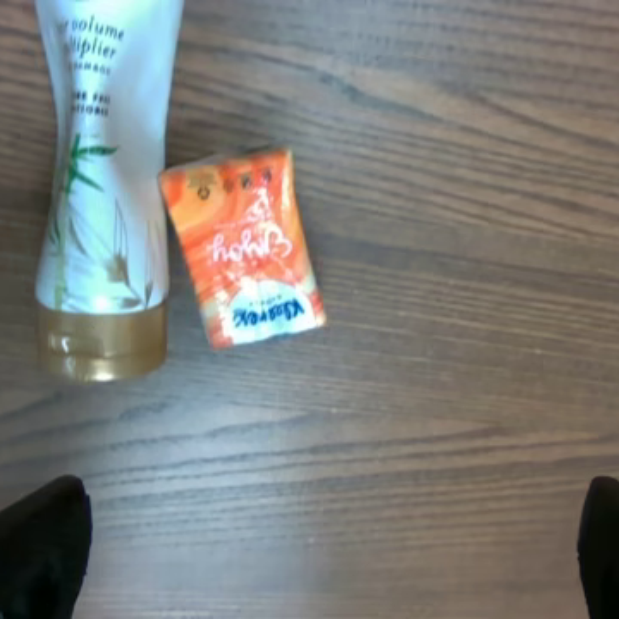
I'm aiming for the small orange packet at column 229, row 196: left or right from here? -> Left, no doubt.
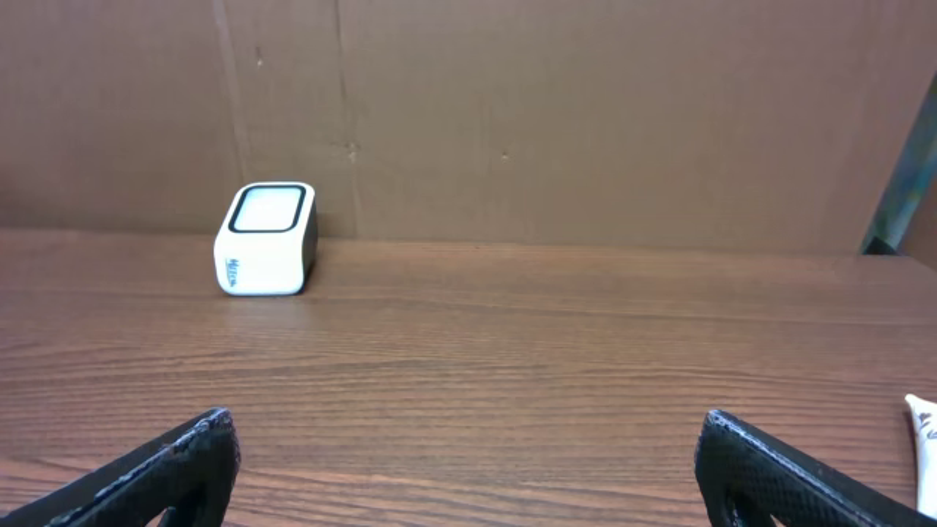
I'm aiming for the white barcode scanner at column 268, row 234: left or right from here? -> Left, no doubt.
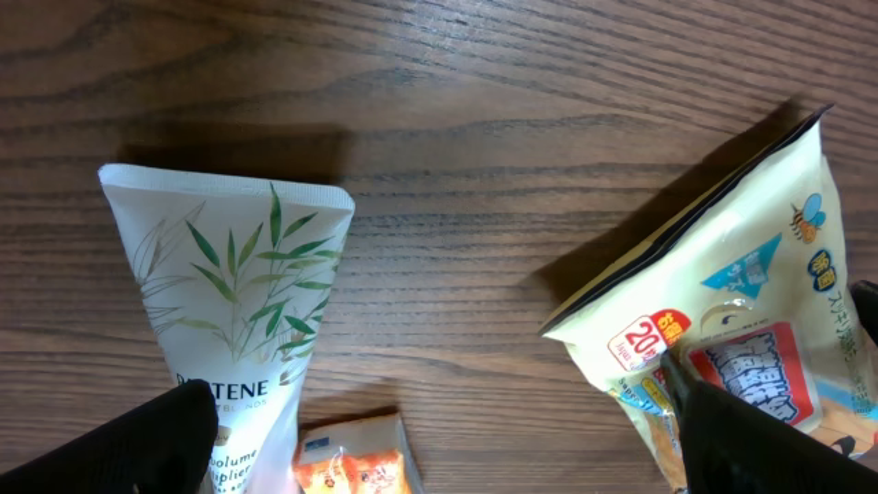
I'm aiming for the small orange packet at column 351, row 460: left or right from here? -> Left, no doubt.
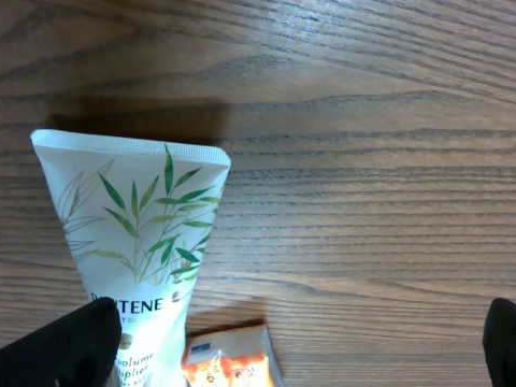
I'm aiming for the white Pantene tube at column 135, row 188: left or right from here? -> Left, no doubt.
